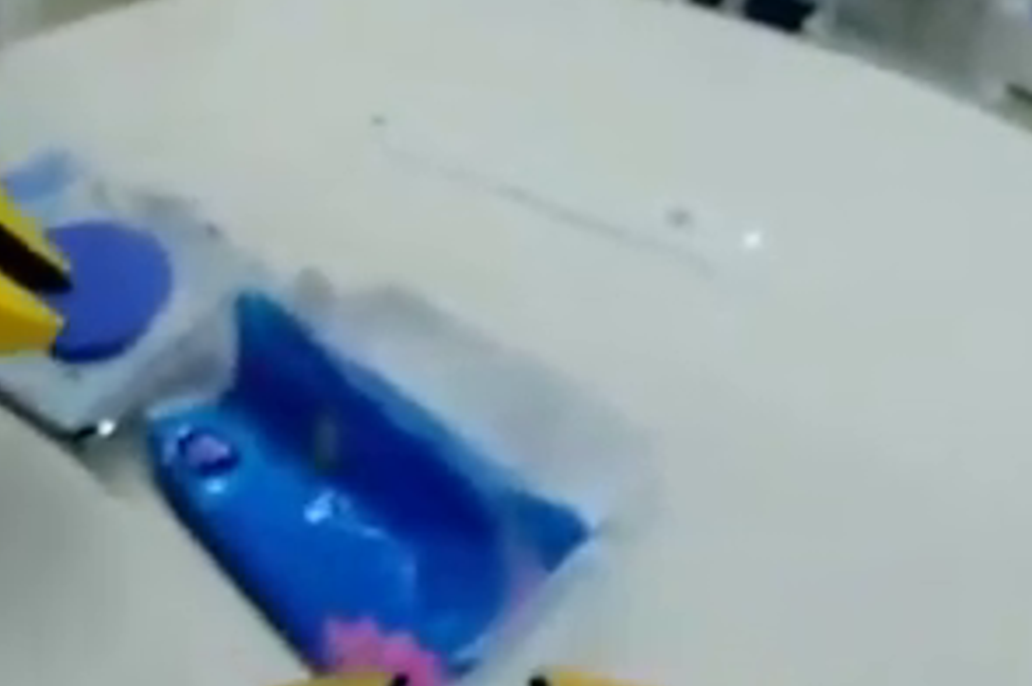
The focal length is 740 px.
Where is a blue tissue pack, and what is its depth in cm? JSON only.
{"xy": [344, 509], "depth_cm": 20.5}
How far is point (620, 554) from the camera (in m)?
0.213
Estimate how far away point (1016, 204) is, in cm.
45.3
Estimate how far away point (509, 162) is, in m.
0.420
